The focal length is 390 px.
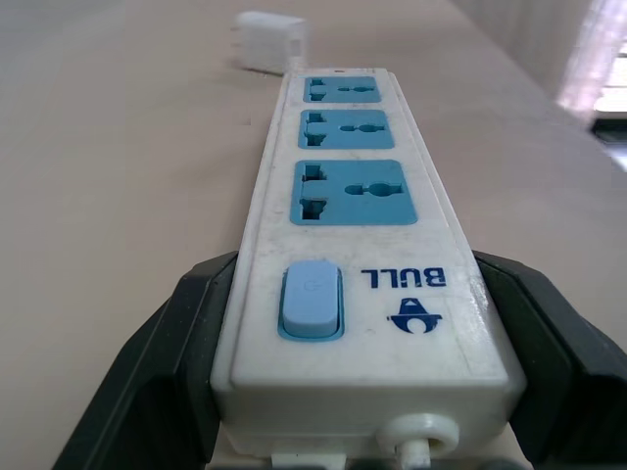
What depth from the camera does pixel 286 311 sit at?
72 millimetres

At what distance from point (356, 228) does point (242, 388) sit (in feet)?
0.155

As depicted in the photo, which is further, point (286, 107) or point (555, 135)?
point (555, 135)

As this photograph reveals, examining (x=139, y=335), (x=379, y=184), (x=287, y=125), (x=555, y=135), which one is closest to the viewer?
(x=139, y=335)

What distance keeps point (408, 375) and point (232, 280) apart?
4.3 cm

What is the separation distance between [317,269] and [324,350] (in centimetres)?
1.7

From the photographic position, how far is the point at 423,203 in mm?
106

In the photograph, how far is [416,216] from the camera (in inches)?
3.97

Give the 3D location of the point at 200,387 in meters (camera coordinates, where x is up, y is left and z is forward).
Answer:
(-0.025, 0.019, 0.064)

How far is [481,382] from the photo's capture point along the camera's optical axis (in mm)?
65

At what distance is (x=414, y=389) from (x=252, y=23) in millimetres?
278

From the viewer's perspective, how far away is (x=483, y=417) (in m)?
0.069

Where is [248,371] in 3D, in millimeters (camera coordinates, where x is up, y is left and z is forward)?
(-23, 11, 66)

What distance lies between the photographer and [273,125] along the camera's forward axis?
0.493 feet

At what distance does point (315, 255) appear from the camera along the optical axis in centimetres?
8.9

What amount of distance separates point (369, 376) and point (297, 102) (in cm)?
13.1

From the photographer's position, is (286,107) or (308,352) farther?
(286,107)

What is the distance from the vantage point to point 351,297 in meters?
0.079

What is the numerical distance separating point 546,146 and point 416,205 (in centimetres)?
14.1

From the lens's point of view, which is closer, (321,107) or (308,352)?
(308,352)

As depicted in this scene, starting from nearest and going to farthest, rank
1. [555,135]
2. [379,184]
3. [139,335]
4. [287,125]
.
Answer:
[139,335]
[379,184]
[287,125]
[555,135]

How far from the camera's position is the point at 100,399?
0.058 meters

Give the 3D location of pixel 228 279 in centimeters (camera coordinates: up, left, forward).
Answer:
(-1.0, 1.9, 8.8)
